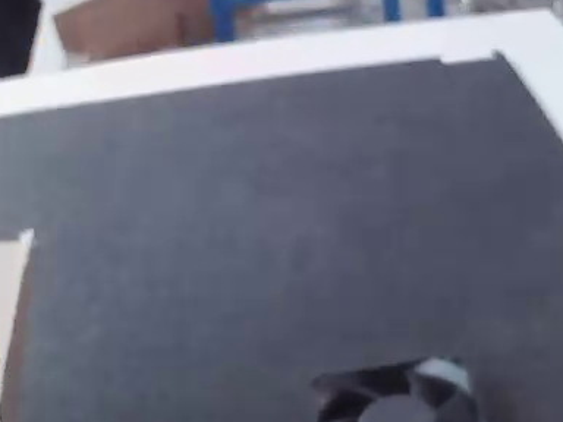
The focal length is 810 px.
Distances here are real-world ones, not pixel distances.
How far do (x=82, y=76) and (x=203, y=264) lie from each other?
20.31 inches

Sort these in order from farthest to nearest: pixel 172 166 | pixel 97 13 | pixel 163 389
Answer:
pixel 97 13
pixel 172 166
pixel 163 389

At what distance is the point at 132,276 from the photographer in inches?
25.13

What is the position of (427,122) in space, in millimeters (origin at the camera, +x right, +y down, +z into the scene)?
(147, -89, 801)

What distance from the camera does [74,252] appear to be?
0.677 meters

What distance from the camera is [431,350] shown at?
0.521 m

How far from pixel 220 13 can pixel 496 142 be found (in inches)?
94.30

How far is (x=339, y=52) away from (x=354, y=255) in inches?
17.94

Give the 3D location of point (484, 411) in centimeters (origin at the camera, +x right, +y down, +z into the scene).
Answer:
(12.3, 12.3, 46.4)

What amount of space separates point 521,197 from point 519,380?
0.731 feet

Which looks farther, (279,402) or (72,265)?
(72,265)

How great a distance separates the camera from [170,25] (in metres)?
3.082

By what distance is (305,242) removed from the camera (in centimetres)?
65.1

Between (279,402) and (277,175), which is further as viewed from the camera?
(277,175)

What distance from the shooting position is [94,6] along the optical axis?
2.845 m

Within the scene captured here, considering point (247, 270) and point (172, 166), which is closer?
point (247, 270)

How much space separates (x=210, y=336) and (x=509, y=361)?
20.9 cm

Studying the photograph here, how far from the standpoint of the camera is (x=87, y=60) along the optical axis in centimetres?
287.6

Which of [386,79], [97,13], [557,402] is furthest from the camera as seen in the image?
[97,13]

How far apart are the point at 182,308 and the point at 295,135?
0.276 m

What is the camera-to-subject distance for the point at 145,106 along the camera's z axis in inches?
36.60

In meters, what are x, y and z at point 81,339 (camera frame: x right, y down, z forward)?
(-0.148, 0.096, 0.576)

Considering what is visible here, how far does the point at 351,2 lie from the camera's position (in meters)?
3.354
